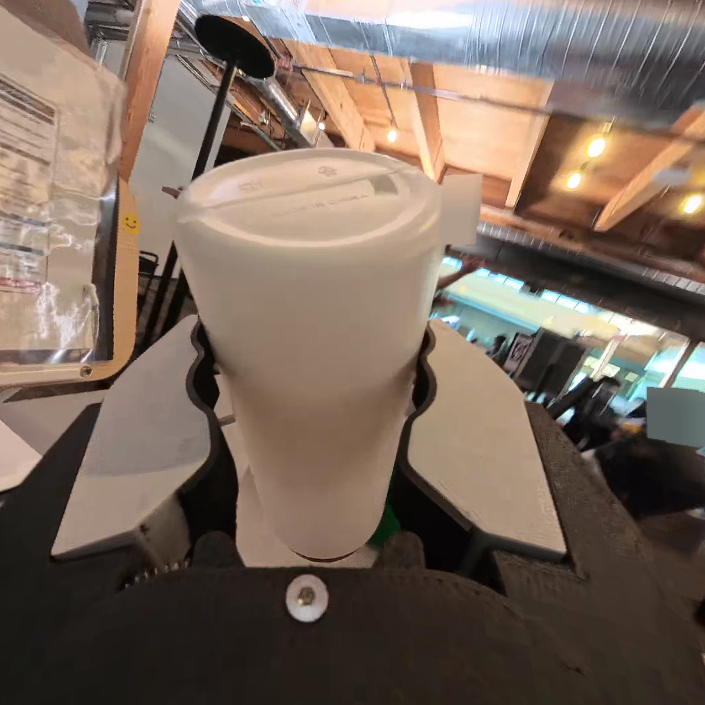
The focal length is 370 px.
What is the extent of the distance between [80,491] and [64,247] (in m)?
0.383

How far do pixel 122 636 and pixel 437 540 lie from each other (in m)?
0.052

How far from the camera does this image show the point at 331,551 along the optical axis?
6.31 inches

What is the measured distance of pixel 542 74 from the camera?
7.263ft

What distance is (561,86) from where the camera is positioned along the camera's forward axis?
7.474 feet

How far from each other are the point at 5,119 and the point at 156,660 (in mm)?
425

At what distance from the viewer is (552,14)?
1.956 metres

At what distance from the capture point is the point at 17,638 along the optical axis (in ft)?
0.148

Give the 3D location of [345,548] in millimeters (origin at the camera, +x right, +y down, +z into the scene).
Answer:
(-5, 84, 161)

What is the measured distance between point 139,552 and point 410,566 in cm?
4.3

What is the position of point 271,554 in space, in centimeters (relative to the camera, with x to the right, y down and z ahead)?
(-9.9, 23.8, 43.4)

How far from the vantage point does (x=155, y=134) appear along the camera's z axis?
4553 mm

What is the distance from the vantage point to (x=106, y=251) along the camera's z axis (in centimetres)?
37.8

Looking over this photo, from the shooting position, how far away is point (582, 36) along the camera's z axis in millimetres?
1956

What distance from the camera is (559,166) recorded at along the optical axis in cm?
489.5

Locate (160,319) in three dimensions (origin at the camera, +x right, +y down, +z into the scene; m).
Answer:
(-1.884, -0.324, 3.379)
